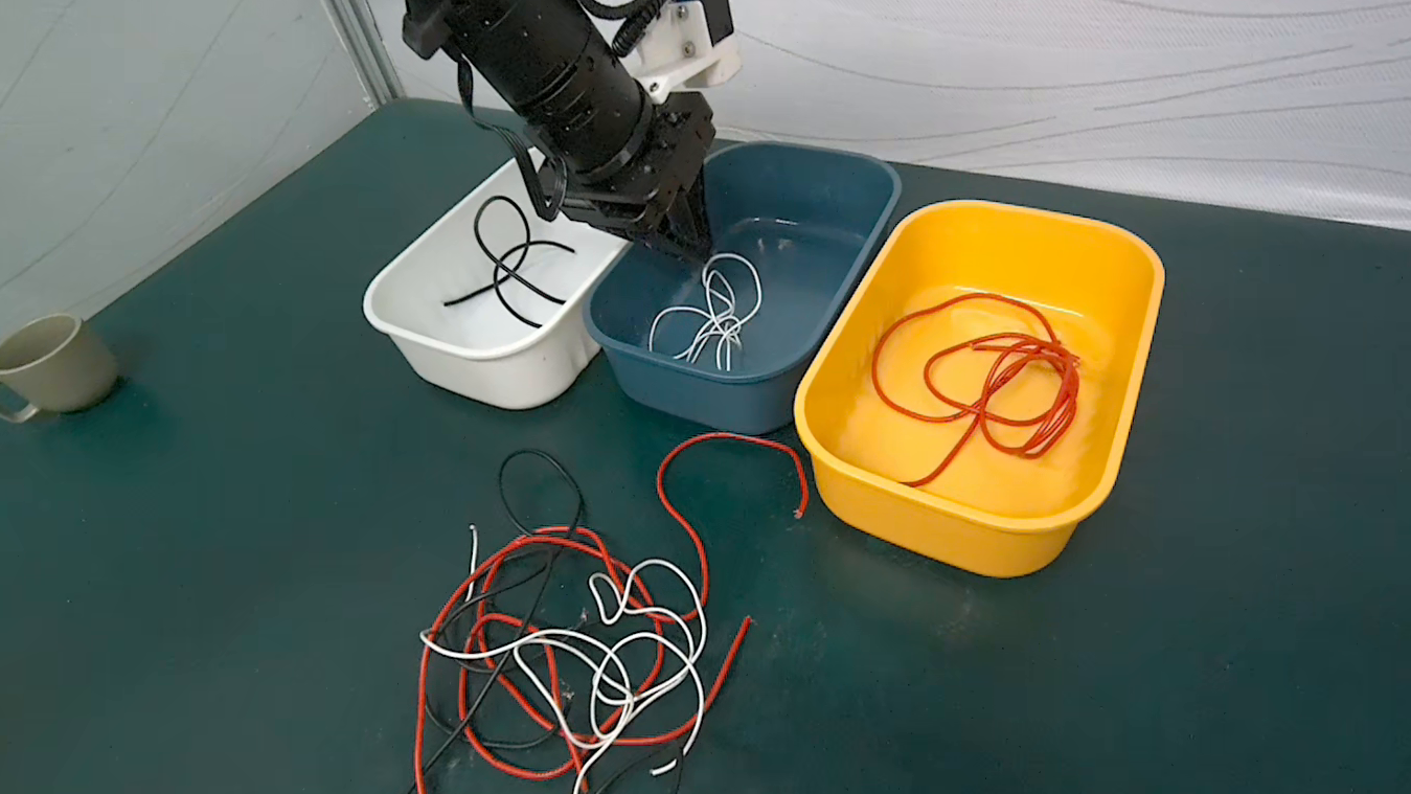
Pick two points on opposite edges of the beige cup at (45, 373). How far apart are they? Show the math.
Real span ≈ 7.3 cm
Edges: (32, 321), (55, 411)
Span in pixels = √((55 - 32)² + (411 - 321)²) = 93 px
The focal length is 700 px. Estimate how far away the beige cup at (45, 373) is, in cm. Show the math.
Depth = focal length × real span / span in pixels = 700 × 7.3 / 93 = 54.9 cm
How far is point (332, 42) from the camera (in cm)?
83.0
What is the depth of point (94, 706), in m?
0.398
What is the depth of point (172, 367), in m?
0.588
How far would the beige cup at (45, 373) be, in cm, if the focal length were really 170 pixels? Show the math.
Depth = focal length × real span / span in pixels = 170 × 7.3 / 93 = 13.3 cm
